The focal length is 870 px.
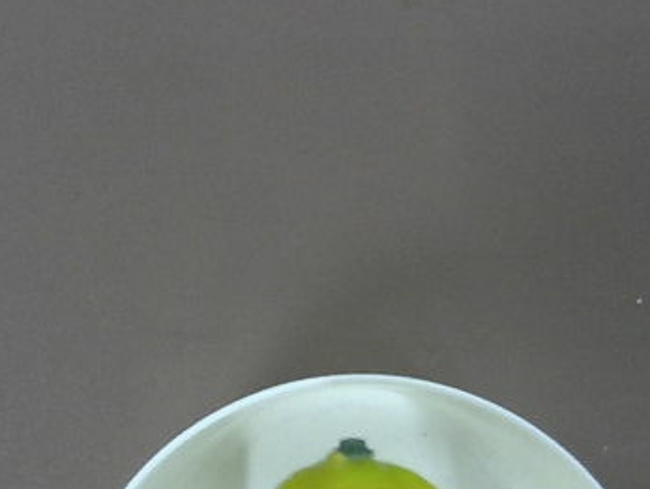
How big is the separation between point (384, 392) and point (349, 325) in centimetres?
2.2

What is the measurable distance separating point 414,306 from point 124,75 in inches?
3.68

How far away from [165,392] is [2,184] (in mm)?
67

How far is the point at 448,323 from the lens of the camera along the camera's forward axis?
0.221m

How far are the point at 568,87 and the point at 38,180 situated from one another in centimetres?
13.5

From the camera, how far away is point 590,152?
21.9 cm

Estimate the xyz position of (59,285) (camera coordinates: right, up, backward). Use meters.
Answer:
(-0.068, -0.011, -0.220)

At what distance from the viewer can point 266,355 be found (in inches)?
8.71

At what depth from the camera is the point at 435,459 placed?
213mm

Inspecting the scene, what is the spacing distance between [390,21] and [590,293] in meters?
0.084

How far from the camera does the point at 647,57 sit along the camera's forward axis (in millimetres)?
217

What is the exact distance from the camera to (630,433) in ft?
0.729

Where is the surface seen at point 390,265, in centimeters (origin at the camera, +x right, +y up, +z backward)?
(1.6, -0.5, -22.0)

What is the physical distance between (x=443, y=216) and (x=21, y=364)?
0.374ft

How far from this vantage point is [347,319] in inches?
8.68

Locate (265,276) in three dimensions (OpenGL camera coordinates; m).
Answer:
(-0.015, -0.008, -0.220)

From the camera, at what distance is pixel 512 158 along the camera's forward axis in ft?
0.717

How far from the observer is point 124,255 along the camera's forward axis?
22.0 centimetres
